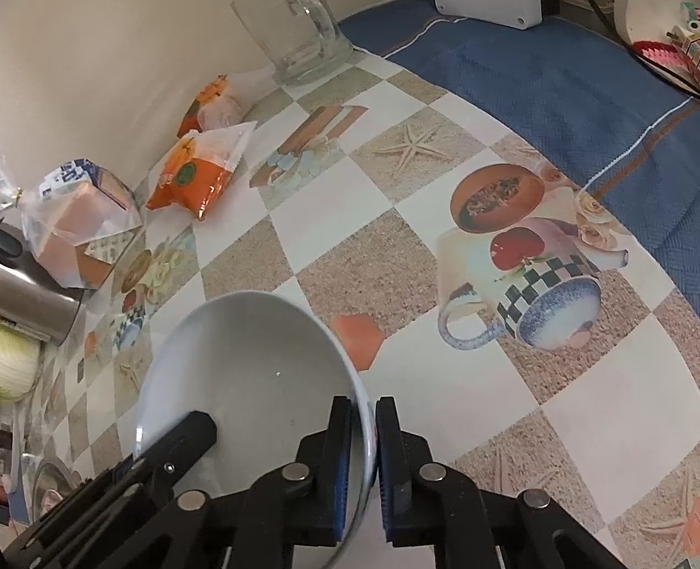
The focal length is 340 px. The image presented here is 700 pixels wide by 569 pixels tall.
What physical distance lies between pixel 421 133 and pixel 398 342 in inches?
5.25

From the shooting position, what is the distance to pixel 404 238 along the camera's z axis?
6.66 inches

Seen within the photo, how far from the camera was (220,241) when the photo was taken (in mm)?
235

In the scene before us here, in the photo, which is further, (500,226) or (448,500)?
(500,226)

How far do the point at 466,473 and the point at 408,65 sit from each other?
0.289 meters

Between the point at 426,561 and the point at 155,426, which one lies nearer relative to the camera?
the point at 426,561

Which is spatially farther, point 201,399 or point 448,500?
point 201,399

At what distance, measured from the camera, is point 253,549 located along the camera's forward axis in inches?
1.82

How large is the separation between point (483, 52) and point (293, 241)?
218 mm

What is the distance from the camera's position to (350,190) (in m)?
0.199

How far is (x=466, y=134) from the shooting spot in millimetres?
182

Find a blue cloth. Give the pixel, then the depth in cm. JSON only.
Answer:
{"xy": [572, 94], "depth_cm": 16.3}

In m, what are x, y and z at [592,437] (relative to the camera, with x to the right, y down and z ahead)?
(0.094, 0.056, 0.095)

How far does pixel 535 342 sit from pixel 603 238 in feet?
0.205

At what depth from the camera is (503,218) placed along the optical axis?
151 millimetres

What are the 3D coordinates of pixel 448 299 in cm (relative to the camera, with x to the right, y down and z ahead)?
(4.4, 0.6, 14.6)

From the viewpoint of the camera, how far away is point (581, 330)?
4.50 inches

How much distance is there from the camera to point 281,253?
0.202 metres
